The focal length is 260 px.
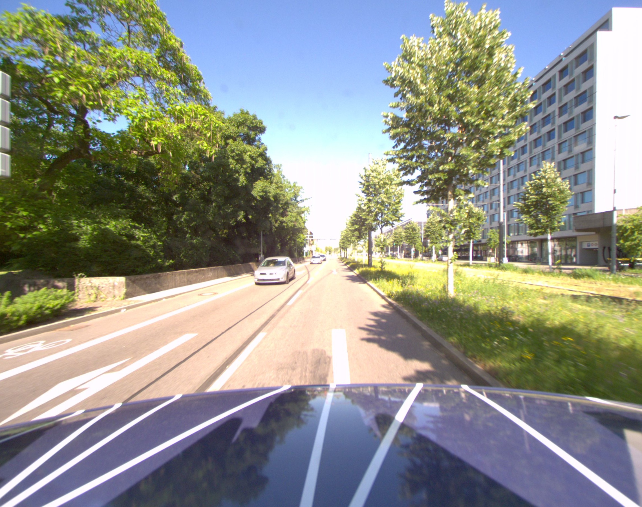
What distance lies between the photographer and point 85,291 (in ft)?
29.1

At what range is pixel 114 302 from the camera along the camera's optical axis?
9.10 meters

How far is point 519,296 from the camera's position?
792 centimetres

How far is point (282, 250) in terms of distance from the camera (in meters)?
41.6

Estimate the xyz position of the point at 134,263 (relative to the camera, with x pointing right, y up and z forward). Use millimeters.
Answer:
(-7796, -406, 11153)

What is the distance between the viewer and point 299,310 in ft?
25.5

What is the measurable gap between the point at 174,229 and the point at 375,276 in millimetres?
15226

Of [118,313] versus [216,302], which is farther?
[216,302]

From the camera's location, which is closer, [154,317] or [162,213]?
[154,317]

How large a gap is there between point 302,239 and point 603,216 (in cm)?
5390

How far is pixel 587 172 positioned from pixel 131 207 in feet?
173

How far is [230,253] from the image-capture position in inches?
835

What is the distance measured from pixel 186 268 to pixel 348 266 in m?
17.6

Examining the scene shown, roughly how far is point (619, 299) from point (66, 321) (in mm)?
16300

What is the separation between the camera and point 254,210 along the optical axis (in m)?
22.4

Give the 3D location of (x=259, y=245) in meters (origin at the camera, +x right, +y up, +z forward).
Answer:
(-6.82, 0.85, 29.14)

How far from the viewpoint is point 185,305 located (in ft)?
30.4

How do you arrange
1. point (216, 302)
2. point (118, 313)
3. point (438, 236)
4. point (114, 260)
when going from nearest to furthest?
point (118, 313), point (216, 302), point (114, 260), point (438, 236)

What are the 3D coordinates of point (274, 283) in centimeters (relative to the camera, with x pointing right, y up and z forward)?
(-234, -152, 1313)

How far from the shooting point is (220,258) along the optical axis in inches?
795

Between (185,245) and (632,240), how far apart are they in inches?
1489

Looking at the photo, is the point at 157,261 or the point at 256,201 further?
the point at 256,201

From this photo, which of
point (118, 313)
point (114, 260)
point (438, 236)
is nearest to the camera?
point (118, 313)
